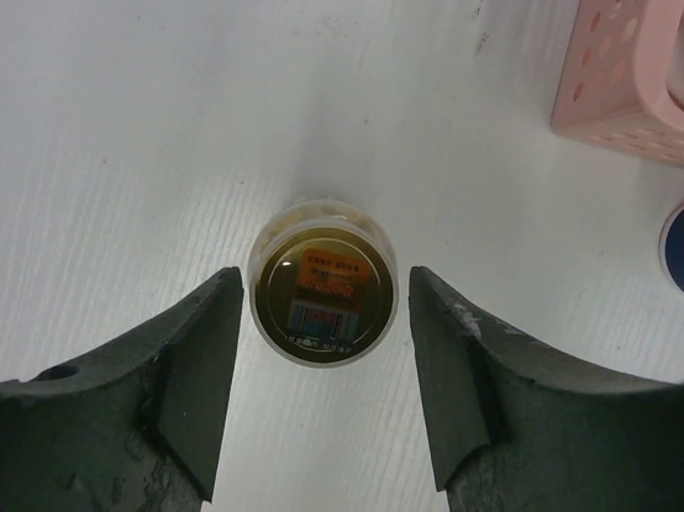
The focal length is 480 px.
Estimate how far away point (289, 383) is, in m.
0.22
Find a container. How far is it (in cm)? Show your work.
Location: (321, 274)
Edges: (249, 291), (395, 275)
Size in the image = √((395 − 249)² + (291 − 275)²) = 147 px
Actual size ≈ 3.8 cm
Depth = focal length × actual size / size in the image = 480 × 3.8 / 147 = 12.4 cm
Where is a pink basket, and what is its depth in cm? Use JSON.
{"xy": [615, 104], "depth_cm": 15.8}
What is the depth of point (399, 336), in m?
0.22
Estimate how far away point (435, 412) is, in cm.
11.2
